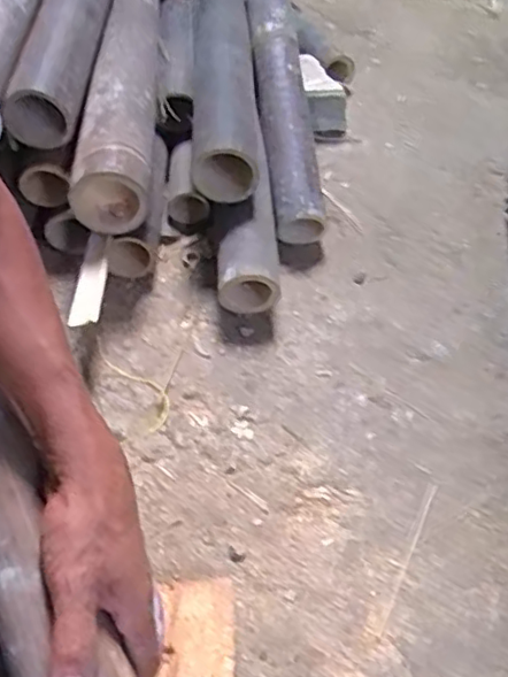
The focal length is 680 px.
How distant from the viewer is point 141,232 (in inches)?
29.26

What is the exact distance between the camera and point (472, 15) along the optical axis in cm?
123.6

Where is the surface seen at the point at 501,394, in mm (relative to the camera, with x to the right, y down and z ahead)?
(260, 59, 723)

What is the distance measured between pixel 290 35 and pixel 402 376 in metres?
0.484

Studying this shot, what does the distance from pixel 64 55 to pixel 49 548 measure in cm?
53.2

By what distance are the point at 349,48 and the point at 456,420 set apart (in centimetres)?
74.8

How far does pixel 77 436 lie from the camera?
404 mm

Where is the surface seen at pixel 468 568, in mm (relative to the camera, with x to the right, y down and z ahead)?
(186, 199, 605)

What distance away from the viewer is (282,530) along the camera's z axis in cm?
61.1

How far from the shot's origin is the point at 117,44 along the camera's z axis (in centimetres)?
81.1

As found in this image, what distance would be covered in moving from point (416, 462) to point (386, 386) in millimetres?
85

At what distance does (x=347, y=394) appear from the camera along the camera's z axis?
0.703 metres

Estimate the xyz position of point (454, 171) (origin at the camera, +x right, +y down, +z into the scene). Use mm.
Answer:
(269, -224, 907)

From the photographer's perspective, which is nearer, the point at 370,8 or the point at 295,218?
the point at 295,218

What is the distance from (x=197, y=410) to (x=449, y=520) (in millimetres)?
257

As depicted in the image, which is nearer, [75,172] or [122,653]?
[122,653]

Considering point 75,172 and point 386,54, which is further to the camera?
point 386,54

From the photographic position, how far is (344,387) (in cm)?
70.7

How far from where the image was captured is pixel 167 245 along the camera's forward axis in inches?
31.92

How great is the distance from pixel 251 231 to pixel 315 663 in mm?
418

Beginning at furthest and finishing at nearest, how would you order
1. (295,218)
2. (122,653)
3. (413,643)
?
(295,218) → (413,643) → (122,653)

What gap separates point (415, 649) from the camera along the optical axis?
558 millimetres

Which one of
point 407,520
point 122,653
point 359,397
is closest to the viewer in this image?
point 122,653
